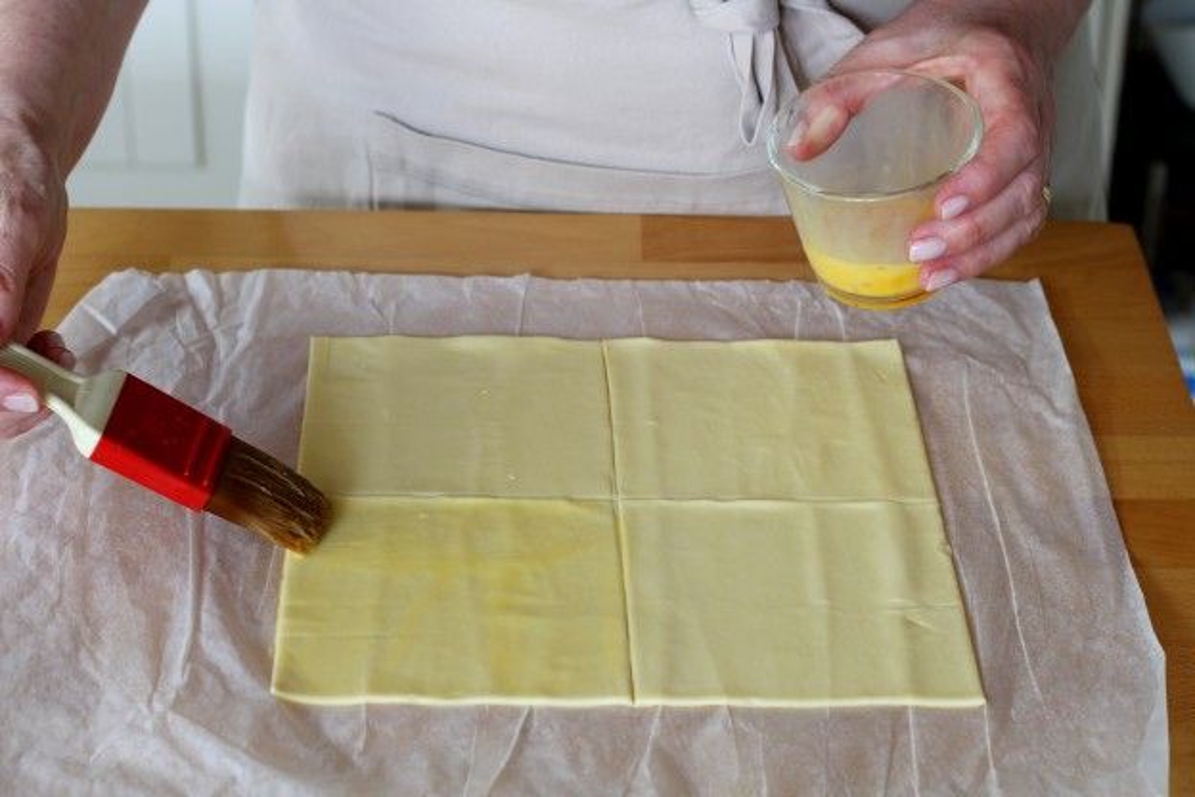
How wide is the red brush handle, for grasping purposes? 3.7 centimetres
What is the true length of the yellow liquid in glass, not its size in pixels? 5.1 centimetres
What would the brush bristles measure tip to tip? 5.0 centimetres
